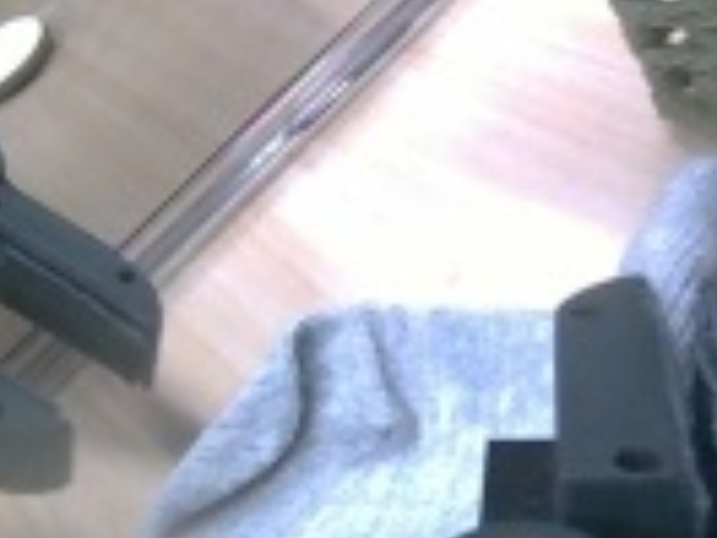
Which of point <100, 171> and the sock at <350, 470> is at the front, depth-wise? Reply in plain English.
Answer: It's the sock at <350, 470>.
From the sock at <350, 470>, how far is point <393, 491> (cm)? Roughly is fine. Reply in plain English.
Answer: Around 1 cm.
Which sits in front relative to the camera, point <589, 345> or point <127, 95>? Reply in plain English.
Answer: It looks like point <589, 345> is nearer.
Distance between point <127, 95> and point <100, 171> please
Use cm. Roughly is fine. Reply in plain English.
Answer: Straight line: 3 cm.
closer one? point <219, 317> / point <393, 491>
Reply in plain English.
Answer: That would be point <393, 491>.
Roughly how much farther back than point <415, 269> is point <274, 105> (cm)? Roughly is fine. Reply in plain English.
Answer: About 5 cm further away.
Please estimate how far point <589, 345> lies from point <274, 105>. Use cm. Roughly is fine. Reply in plain English.
Answer: The distance is about 21 cm.
